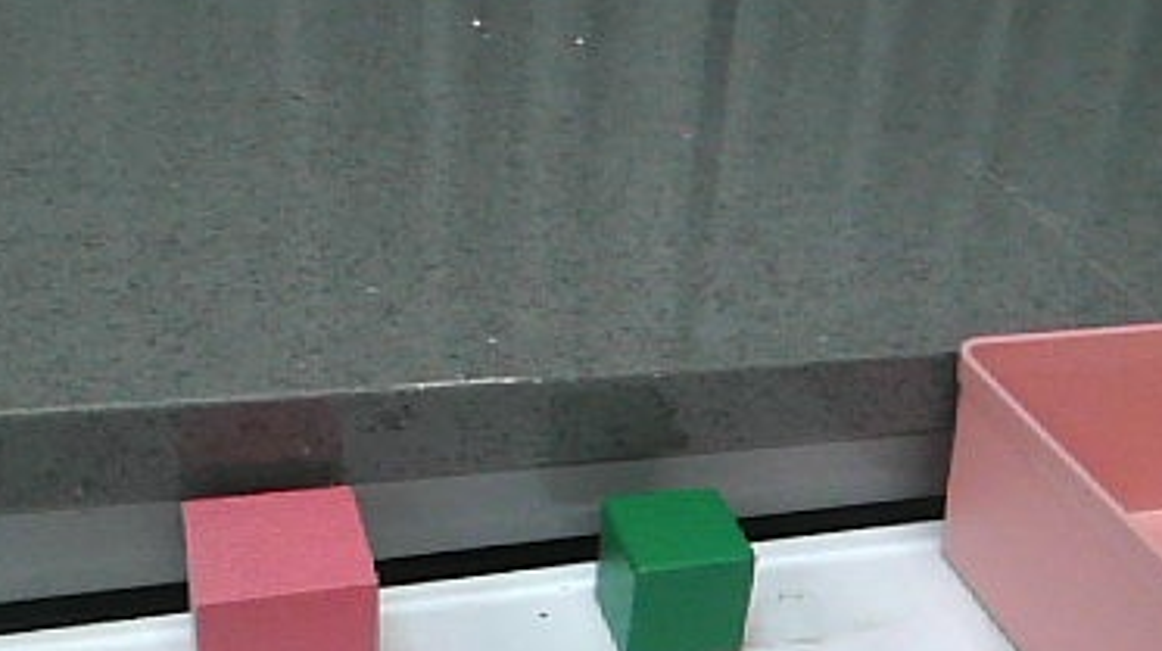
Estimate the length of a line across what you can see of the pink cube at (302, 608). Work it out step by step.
Actual span ≈ 5.8 cm
Opposite edges: (196, 619), (375, 601)
Apparent span = √((375 − 196)² + (619 − 601)²) = 180 px
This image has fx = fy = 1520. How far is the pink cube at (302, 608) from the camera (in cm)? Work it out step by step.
Distance from the camera = focal length × actual span ÷ apparent span = 1520 × 5.8 ÷ 180 = 49.0 cm
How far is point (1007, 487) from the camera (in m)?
0.607
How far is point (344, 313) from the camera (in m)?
0.611
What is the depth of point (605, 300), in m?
0.650
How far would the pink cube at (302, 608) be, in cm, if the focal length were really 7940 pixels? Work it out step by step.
Distance from the camera = focal length × actual span ÷ apparent span = 7940 × 5.8 ÷ 180 = 255.8 cm
